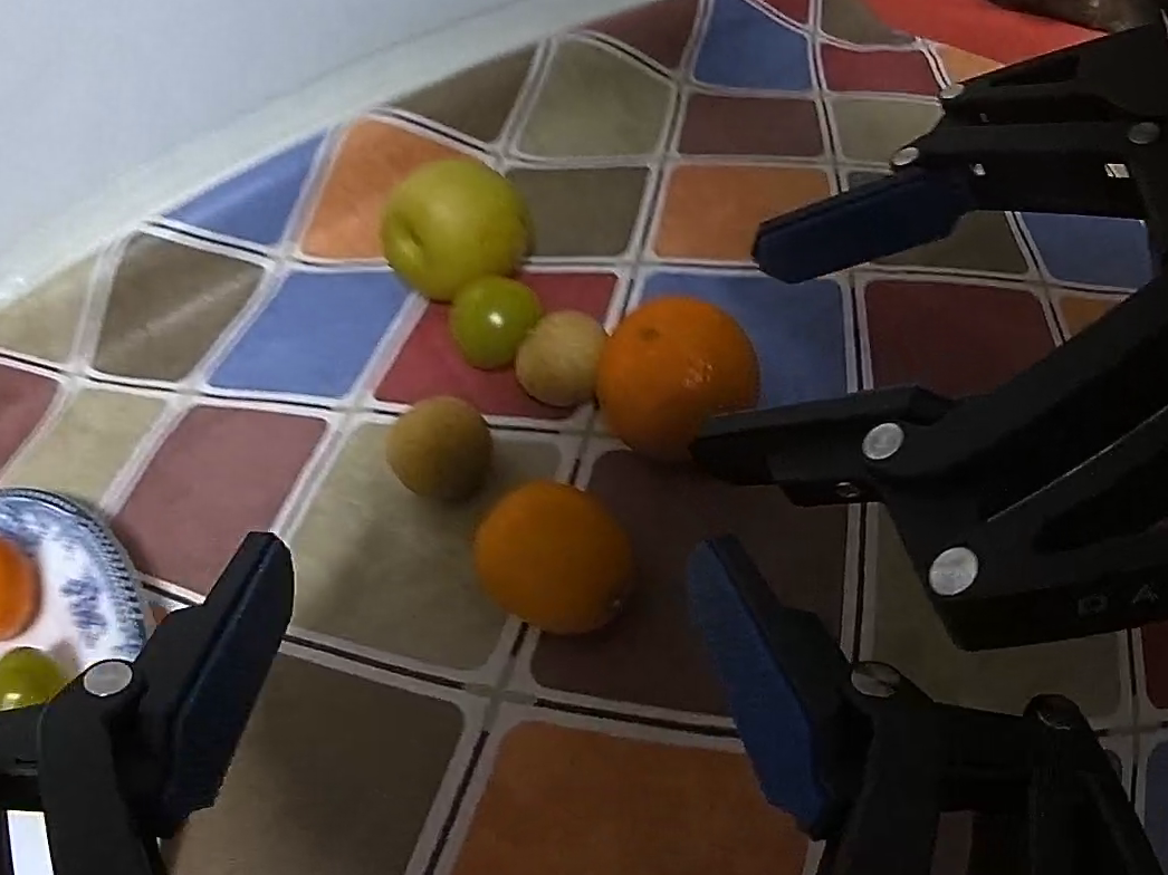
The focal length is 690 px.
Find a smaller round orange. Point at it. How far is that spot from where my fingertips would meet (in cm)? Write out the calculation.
Where the fingertips would meet: pixel (485, 545), depth ≈ 13.1 cm
Smaller round orange: pixel (553, 557), depth ≈ 13.5 cm
Forward = object depth - fingertip depth = 13.5 - 13.1 = 0.4 cm
Right of the fingertips ≈ 1.4 cm
Down from the fingertips ≈ 0.4 cm
Straight-line distance = sqrt(forward^2 + right^2 + down^2) = sqrt(0.4^2 + 1.4^2 + 0.4^2) = 1.5 cm
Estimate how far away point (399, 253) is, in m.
0.227
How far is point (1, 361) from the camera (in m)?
0.252
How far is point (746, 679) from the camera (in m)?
0.084
